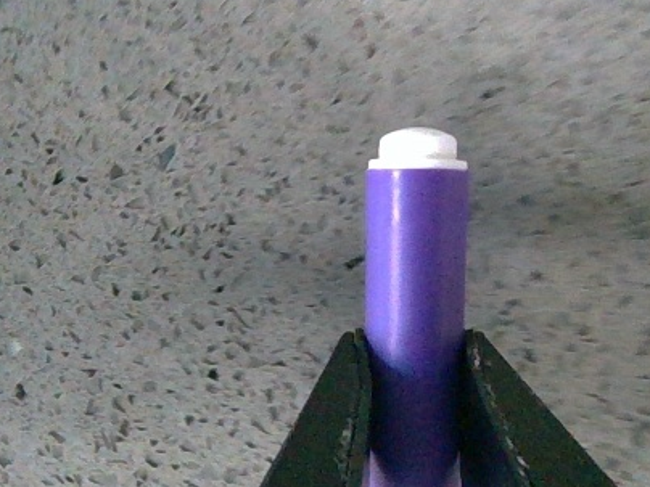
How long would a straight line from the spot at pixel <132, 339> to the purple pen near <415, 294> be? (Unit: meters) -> ~0.059 m.
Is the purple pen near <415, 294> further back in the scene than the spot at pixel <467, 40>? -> No.
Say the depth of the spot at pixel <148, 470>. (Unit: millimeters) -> ~121 mm.
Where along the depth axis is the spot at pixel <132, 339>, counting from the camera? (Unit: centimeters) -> ~12.2 cm.
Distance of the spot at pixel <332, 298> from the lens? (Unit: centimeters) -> ~12.1 cm.
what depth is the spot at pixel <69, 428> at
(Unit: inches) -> ~4.8 in.
